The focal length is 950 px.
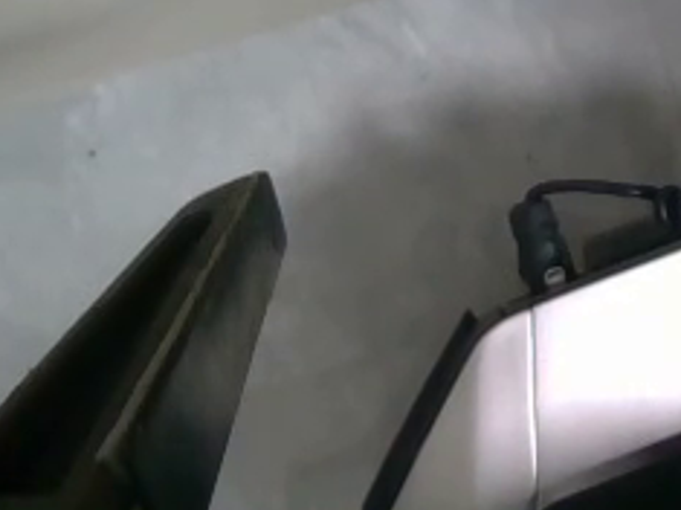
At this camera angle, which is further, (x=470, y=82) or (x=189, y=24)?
(x=470, y=82)

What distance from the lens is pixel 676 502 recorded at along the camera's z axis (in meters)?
0.455

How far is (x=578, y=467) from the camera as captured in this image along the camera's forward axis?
0.453 metres

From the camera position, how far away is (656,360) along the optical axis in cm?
44.3

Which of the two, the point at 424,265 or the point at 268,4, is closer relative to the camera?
the point at 268,4

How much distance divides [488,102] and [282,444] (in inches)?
11.18

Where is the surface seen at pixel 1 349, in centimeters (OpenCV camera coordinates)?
(-22.0, 6.3, 70.6)

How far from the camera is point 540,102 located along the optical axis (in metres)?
0.676

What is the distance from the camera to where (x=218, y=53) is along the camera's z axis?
68.9 cm

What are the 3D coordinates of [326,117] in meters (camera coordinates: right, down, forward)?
(-0.007, -0.097, 0.687)

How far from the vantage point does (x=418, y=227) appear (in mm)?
686

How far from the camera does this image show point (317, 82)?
686 millimetres

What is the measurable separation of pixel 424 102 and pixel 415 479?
0.299 meters

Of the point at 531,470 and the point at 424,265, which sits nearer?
the point at 531,470

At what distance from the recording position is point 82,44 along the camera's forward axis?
1.644 ft

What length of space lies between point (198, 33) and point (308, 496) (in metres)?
0.338

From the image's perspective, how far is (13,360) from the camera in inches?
27.85

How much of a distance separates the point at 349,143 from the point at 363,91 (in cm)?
3.8

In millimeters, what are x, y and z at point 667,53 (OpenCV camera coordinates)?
(239, -150, 667)

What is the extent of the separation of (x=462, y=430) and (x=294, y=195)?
276 millimetres

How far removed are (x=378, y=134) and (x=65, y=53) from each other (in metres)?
0.237
